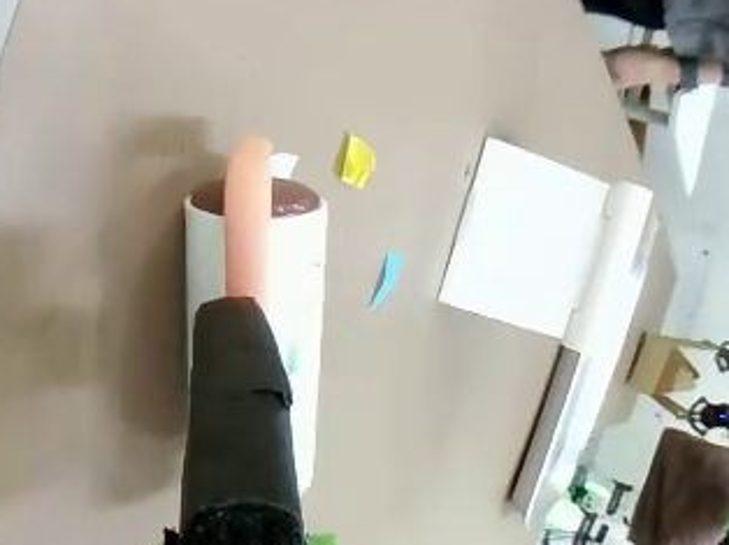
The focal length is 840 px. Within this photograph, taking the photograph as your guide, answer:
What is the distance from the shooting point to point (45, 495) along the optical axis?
239 millimetres

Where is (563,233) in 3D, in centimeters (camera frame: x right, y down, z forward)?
(12.3, -2.6, 50.8)

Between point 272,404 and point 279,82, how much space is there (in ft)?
0.542

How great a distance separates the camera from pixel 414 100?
15.45 inches

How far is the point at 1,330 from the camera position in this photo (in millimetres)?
207

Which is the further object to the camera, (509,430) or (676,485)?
(676,485)

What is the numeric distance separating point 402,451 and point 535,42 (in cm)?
27.8

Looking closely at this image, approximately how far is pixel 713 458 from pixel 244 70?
34.04 inches

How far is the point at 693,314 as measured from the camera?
4.197 metres

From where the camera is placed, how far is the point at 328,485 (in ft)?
1.440

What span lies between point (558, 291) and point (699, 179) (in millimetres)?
4208

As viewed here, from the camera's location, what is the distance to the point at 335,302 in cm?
38.0

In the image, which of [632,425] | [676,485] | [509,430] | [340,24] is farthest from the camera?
[632,425]

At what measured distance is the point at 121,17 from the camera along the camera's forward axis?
21.6 cm

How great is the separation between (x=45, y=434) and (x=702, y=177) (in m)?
4.554

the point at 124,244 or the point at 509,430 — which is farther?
the point at 509,430

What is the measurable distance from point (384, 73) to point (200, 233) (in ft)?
0.481

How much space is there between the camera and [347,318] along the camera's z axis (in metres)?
0.396

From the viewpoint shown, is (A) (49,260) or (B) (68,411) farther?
(B) (68,411)

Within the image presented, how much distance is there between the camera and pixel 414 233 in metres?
0.440

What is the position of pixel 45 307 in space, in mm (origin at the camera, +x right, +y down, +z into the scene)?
(-88, 8, 221)

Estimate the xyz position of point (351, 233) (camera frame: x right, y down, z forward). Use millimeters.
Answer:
(-5, -18, 373)

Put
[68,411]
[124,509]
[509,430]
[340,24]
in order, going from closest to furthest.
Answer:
[68,411] → [124,509] → [340,24] → [509,430]
